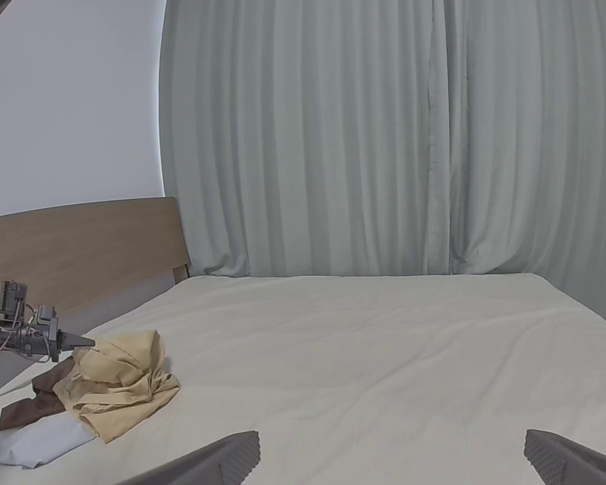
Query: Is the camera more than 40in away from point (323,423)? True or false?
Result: False
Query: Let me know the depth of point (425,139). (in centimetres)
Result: Roughly 126.6cm
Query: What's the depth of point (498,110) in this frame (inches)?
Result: Roughly 43.0in
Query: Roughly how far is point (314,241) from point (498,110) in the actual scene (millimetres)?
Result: Roughly 1127mm
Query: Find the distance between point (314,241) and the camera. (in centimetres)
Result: Roughly 154.4cm
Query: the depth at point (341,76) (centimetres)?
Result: Roughly 134.4cm
